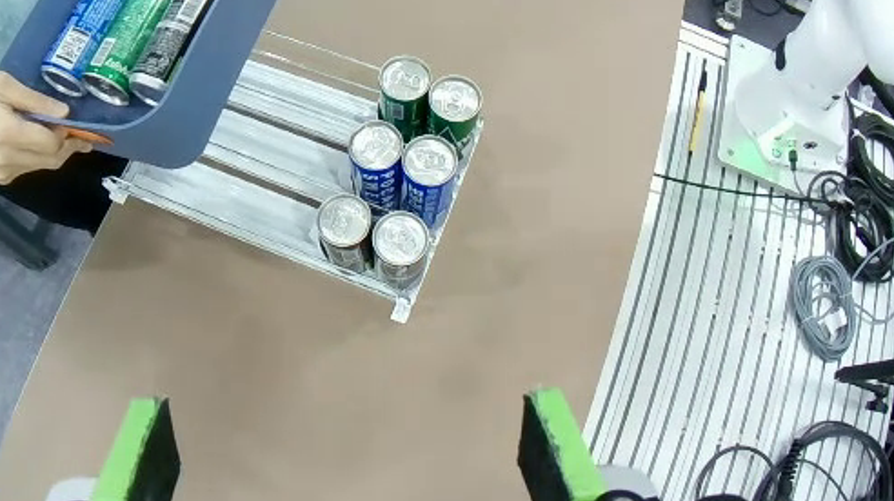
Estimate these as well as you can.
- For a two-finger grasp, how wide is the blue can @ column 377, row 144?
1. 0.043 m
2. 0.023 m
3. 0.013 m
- 1. 0.043 m
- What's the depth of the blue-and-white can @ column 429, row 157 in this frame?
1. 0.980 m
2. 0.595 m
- 2. 0.595 m
